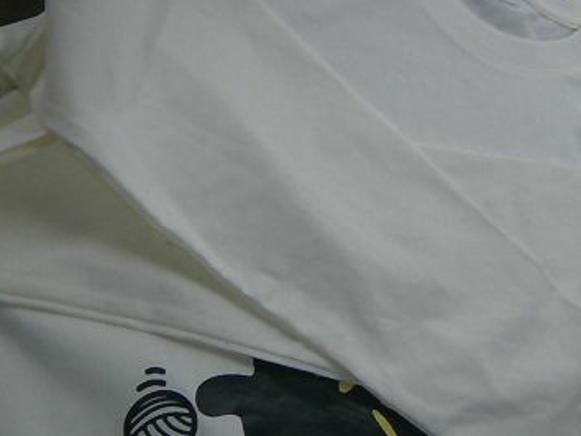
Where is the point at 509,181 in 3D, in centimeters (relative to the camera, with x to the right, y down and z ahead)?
(13.7, -2.3, 46.5)

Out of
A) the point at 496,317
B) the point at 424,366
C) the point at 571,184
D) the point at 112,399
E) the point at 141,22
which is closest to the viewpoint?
the point at 112,399

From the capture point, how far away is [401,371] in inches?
16.09

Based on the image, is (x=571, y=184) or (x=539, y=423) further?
(x=571, y=184)

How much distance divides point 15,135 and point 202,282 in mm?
106

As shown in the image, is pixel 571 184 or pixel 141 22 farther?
pixel 571 184

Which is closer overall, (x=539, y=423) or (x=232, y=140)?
(x=232, y=140)

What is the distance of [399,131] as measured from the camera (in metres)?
0.434

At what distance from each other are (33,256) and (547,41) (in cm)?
34.9

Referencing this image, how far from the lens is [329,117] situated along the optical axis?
41.6cm

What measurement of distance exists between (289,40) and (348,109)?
1.96 inches

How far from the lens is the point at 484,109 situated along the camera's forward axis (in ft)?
1.525

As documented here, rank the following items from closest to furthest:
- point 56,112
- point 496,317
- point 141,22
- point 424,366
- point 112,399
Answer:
point 56,112
point 112,399
point 141,22
point 424,366
point 496,317

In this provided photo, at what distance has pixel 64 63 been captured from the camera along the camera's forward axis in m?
0.334

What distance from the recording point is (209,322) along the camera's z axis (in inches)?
14.61

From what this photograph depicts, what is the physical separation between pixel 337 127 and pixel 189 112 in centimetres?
8.3

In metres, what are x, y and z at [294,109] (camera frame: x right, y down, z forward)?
(0.002, -0.058, 0.408)

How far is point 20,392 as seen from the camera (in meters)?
0.335

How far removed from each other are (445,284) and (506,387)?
0.230 feet

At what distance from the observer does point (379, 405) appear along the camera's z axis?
0.405m

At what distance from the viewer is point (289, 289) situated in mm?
388

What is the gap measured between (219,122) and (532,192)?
0.210m

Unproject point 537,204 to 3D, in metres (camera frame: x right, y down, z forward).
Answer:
(0.157, -0.008, 0.473)
